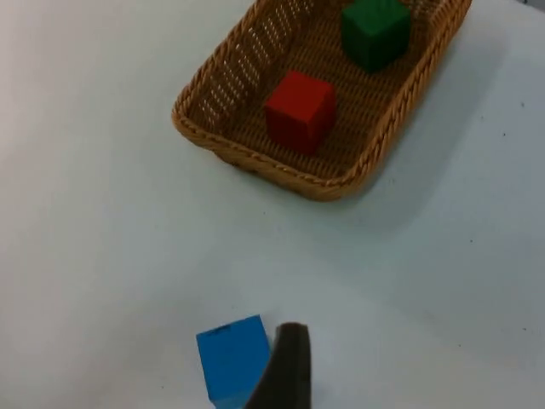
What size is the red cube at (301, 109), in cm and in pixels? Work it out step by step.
Real span ~ 7.2 cm
Opposite edges: (283, 146), (317, 78)
Span in pixels = sqrt((317 - 283)**2 + (146 - 78)**2) = 76 px
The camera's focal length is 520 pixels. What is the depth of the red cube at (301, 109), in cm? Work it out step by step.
Distance = focal length * real span / span in pixels = 520 * 7.2 / 76 = 49.3 cm
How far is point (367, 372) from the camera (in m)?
0.41
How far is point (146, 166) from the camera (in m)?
0.53
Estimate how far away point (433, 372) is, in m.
0.40
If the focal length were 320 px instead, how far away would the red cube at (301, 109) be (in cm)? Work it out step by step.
Distance = focal length * real span / span in pixels = 320 * 7.2 / 76 = 30.3 cm
